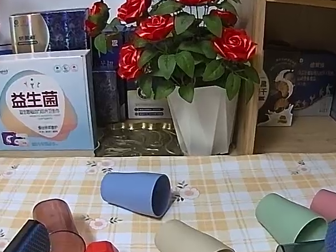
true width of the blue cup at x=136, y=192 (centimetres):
6.9
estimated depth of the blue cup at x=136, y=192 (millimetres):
527
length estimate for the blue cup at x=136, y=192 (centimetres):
12.8
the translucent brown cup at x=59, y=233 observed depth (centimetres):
41.4
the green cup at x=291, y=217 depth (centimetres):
45.8
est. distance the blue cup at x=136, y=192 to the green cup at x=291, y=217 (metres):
0.240
